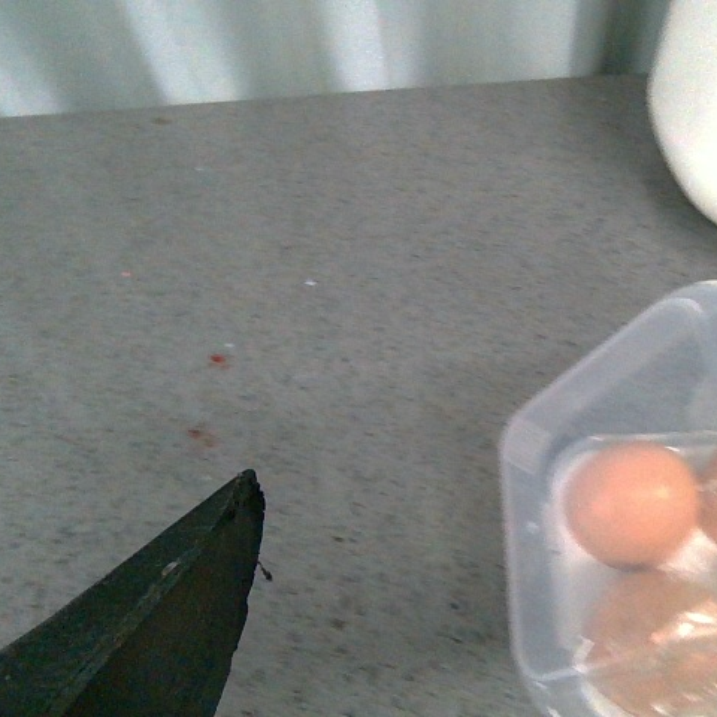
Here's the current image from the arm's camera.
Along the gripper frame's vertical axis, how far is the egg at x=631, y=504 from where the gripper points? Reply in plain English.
It's 57 mm down in the gripper's frame.

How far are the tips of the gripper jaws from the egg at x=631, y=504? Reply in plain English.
It measures 94 mm.

